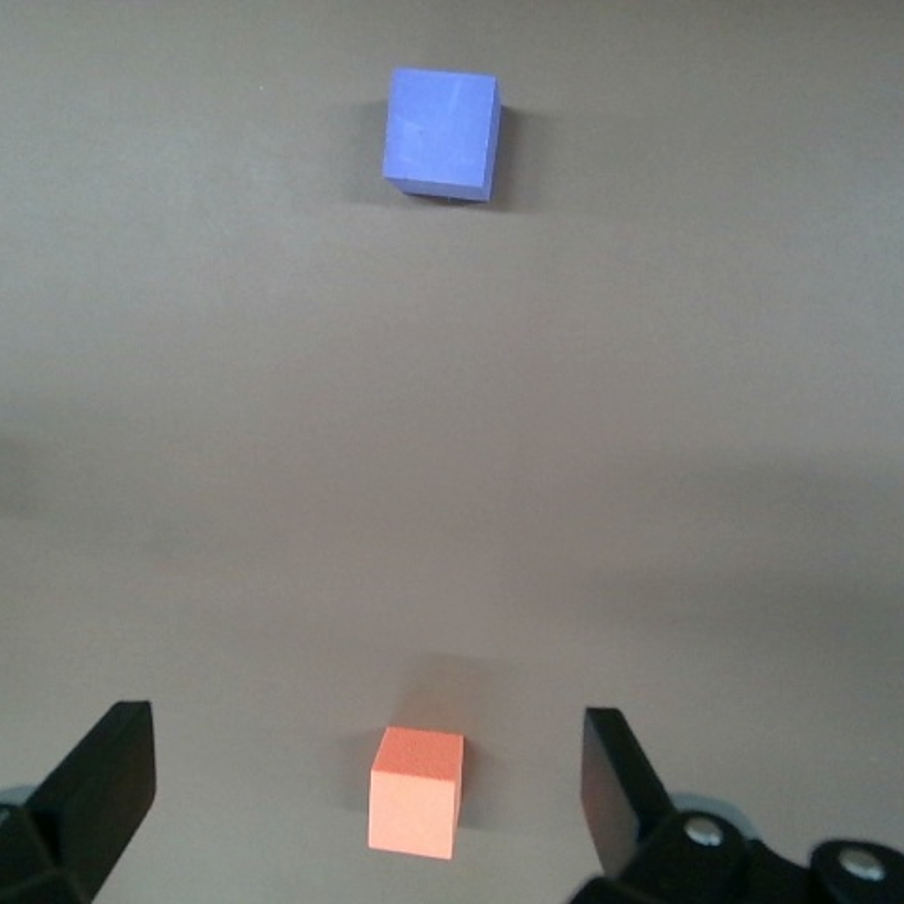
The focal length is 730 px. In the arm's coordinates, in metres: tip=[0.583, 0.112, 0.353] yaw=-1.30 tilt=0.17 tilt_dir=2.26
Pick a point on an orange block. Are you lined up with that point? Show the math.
Orange block: pixel (419, 791)
Where the gripper would land: (480, 447)
Offset right in the picture ≈ -0.038 m
Offset up in the picture ≈ -0.233 m
Picture right, in the arm's axes = (cos(yaw), sin(yaw)) = (cos(-1.30), sin(-1.30)) = (0.267, -0.964)
Picture up, in the arm's axes = (-sin(yaw), cos(yaw)) = (0.964, 0.267)
Move = offset right × picture right + offset up × picture up = -0.038 × (0.267, -0.964) + (-0.233) × (0.964, 0.267) = (-0.235, -0.026) m
Target = tip + move = (0.583, 0.112) + (-0.235, -0.026) = (0.348, 0.086) m
Distance to move = √((-0.235)² + (-0.026)²) = 0.236 m
Lined up (within 0.02 m)? 0.236 ≥ 0.02, so no
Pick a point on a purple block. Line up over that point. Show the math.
Purple block: pixel (441, 132)
Where the gripper would land: (480, 447)
Offset right in the picture ≈ -0.020 m
Offset up in the picture ≈ 0.194 m
Picture right, in the arm's axes = (cos(yaw), sin(yaw)) = (cos(-1.30), sin(-1.30)) = (0.267, -0.964)
Picture up, in the arm's axes = (-sin(yaw), cos(yaw)) = (0.964, 0.267)
Move = offset right × picture right + offset up × picture up = -0.020 × (0.267, -0.964) + 0.194 × (0.964, 0.267) = (0.182, 0.071) m
Target = tip + move = (0.583, 0.112) + (0.182, 0.071) = (0.765, 0.183) m
Distance to move = √(0.182² + 0.071²) = 0.195 m
Lined up before moving (within 0.02 m)? 0.195 ≥ 0.02, so no
